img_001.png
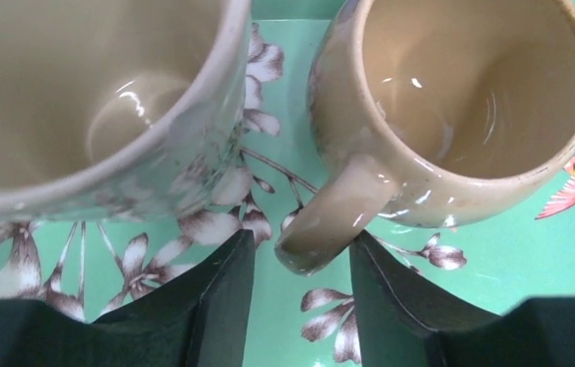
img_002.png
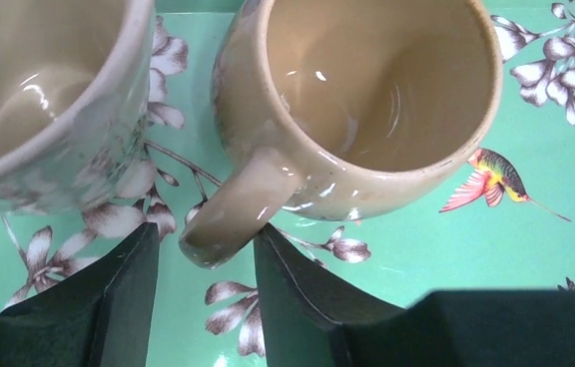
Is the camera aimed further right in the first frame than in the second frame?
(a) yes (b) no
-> b
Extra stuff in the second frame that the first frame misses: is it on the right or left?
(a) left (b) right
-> b
